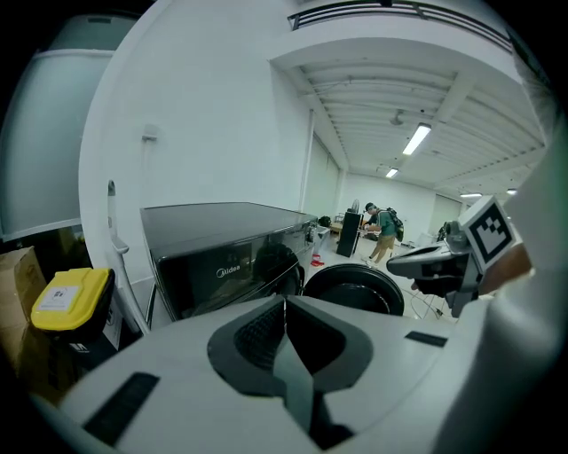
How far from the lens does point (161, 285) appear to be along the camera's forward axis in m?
0.137

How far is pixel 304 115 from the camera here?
5.562 feet

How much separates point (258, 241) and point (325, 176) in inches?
155.61

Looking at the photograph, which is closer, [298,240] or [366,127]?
[298,240]

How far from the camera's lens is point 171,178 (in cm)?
63.9

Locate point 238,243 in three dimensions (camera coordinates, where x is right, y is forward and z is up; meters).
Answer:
(-0.079, 0.231, -0.023)

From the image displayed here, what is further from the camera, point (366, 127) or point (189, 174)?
point (366, 127)

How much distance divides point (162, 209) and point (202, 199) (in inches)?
19.65

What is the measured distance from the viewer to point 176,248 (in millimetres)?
160

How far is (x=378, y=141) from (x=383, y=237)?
94.64 inches

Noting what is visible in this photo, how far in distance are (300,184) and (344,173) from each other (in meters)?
4.345

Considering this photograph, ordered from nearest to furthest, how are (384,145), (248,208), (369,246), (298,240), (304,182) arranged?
(298,240) < (248,208) < (304,182) < (384,145) < (369,246)

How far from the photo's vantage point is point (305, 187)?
218.0 cm

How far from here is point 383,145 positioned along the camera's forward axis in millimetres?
2691

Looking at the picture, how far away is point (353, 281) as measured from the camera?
477 millimetres

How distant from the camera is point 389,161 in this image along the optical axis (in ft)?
11.636

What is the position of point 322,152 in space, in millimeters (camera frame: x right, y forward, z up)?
(1027, 3093, 2032)

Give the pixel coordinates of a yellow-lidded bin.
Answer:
(72, 297)
